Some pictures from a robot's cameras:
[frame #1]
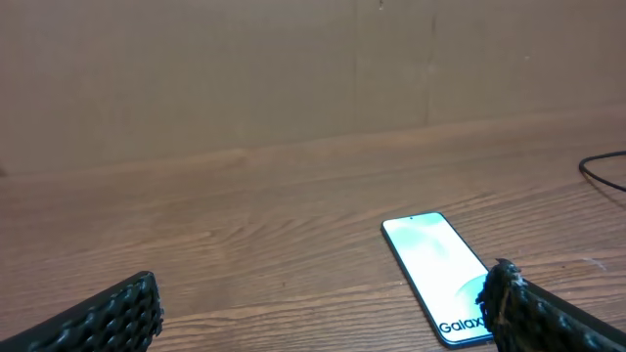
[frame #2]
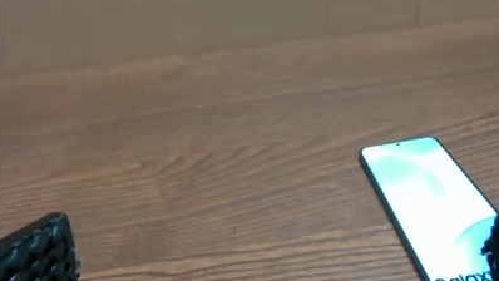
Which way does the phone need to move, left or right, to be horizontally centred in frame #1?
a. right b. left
b
